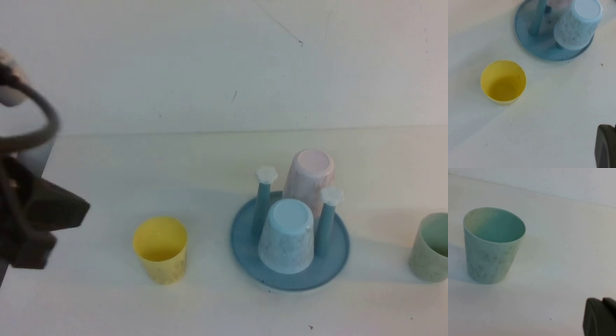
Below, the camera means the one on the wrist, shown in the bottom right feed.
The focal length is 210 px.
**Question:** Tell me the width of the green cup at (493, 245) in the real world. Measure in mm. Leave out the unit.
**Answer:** 71

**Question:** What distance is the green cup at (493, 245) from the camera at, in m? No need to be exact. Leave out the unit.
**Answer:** 0.24

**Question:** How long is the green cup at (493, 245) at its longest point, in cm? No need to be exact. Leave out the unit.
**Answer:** 11

